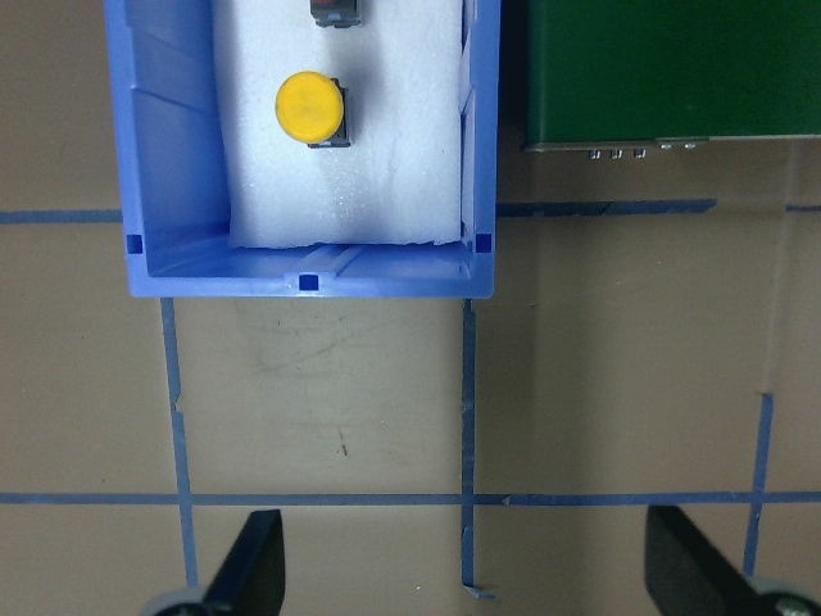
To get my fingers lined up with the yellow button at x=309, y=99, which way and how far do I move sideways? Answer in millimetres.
72 millimetres to the left
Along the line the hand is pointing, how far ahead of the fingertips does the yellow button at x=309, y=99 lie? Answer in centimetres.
Around 19.2 centimetres
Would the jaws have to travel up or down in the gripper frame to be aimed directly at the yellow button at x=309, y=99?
Up
